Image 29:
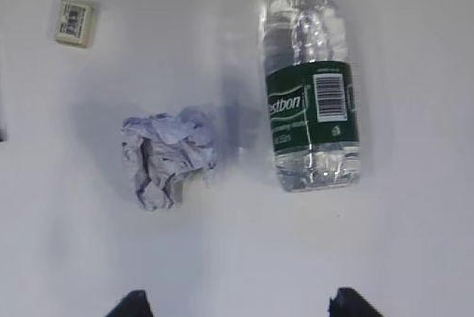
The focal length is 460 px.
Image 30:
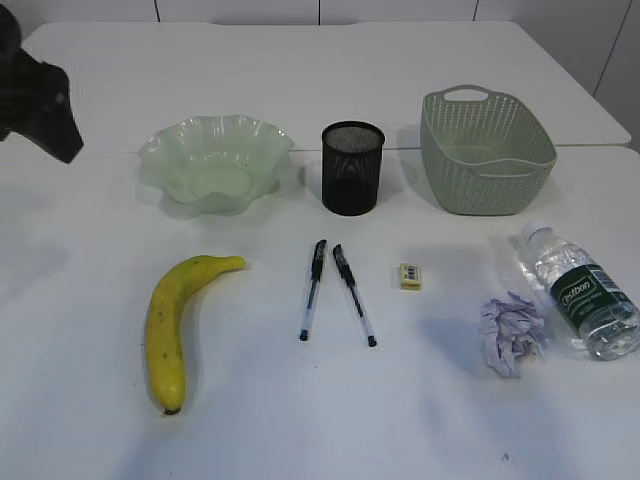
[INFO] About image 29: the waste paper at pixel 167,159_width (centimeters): 6.0
